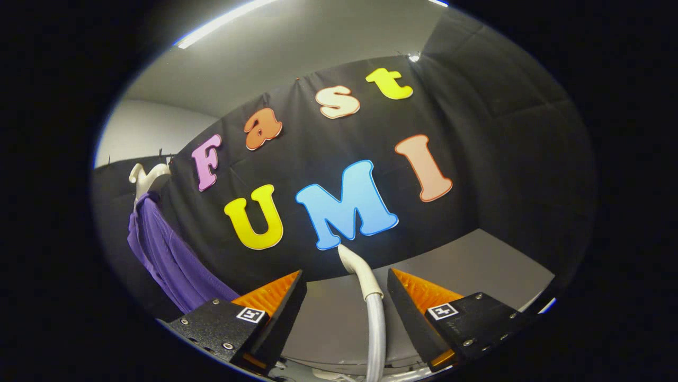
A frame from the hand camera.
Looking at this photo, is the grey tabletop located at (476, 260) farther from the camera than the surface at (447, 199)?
no
